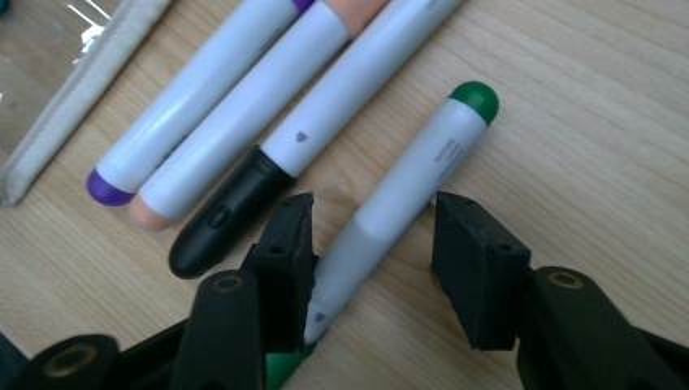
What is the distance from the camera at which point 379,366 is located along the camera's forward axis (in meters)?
0.111

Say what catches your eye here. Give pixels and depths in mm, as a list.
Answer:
- black marker (228, 215): 105 mm
- green marker (407, 190): 99 mm

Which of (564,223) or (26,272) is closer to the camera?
(564,223)

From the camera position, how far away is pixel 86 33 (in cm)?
12.7

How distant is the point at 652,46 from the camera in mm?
104

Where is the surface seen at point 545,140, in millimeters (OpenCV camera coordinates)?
(61, -17, 107)

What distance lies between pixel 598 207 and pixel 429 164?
0.054 m

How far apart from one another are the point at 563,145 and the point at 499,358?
0.067 metres

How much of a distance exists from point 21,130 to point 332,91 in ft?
0.391

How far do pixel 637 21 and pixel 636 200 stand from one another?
0.174 feet

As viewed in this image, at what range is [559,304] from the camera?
5.9 centimetres

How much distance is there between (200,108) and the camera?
109mm

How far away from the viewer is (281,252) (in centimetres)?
7.0

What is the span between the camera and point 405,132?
112mm

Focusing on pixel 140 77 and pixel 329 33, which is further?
pixel 140 77

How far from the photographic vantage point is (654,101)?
0.103 meters

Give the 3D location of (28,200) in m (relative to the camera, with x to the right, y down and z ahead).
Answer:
(-0.116, 0.002, 0.129)
